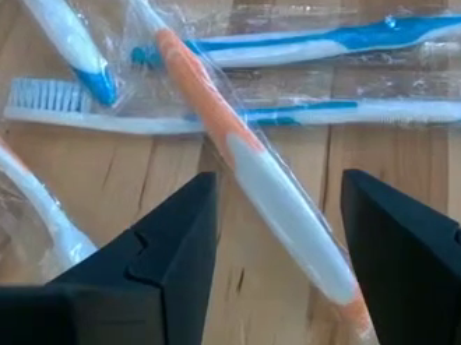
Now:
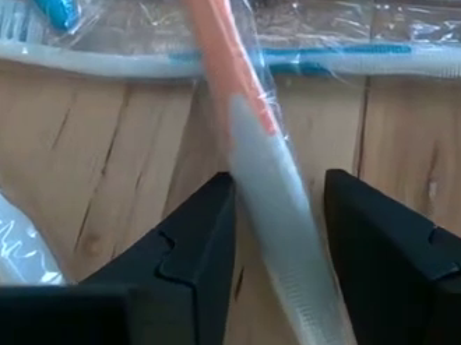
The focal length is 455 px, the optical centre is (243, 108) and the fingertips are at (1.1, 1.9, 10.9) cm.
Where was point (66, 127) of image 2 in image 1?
[111, 173]
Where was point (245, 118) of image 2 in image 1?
[240, 145]
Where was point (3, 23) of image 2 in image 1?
[64, 100]
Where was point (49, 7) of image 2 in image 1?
[98, 89]
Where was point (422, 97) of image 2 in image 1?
[371, 138]
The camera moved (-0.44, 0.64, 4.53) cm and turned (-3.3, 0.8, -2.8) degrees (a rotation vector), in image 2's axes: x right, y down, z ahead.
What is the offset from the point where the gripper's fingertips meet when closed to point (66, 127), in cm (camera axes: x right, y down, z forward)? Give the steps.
Same point in image 1: (111, 173)
Lens distortion: small
With the camera's turn undone = (111, 173) rotated by (3.3, -0.8, 2.8) degrees = (103, 140)
Disparity in x = 103 - 66 = 37 px
Pixels from centre = 103 - 243 = -140 px
Depth = (focal length * move right - pixels from centre * move ahead) / disparity = (455 * (-0.44) - (-140) * 4.53) / 37 = (-200.2 - (-634.2)) / 37 = 434 / 37 = 11.7 cm
Right of the camera = (x - centre x) * depth / focal length = (66 - 243) * 11.7 / 455 = -4.6 cm
Down from the camera = (y - centre y) * depth / focal length = (127 - 108) * 11.7 / 455 = 0.5 cm
From the fingertips = (right, down, depth) - fingertips = (-4.6, 0.5, 11.7) - (1.1, 1.9, 10.9) = (-5.7, -1.4, 0.8) cm
Is that point where the fingertips would close? no
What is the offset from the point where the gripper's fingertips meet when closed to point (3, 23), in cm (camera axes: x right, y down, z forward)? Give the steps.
Same point in image 1: (64, 100)
Lens distortion: small
With the camera's turn undone = (64, 100) rotated by (3.3, -0.8, 2.8) degrees = (57, 65)
Disparity in x = 57 - 3 = 54 px
Pixels from centre = 57 - 243 = -186 px
Depth = (focal length * move right - pixels from centre * move ahead) / disparity = (455 * (-0.44) - (-186) * 4.53) / 54 = (-200.2 - (-842.58)) / 54 = 642.38 / 54 = 11.9 cm
Right of the camera = (x - centre x) * depth / focal length = (3 - 243) * 11.9 / 455 = -6.3 cm
Down from the camera = (y - centre y) * depth / focal length = (23 - 108) * 11.9 / 455 = -2.2 cm
From the fingertips = (right, down, depth) - fingertips = (-6.3, -2.2, 11.9) - (1.1, 1.9, 10.9) = (-7.4, -4.1, 1.0) cm
Is that point where the fingertips would close? no
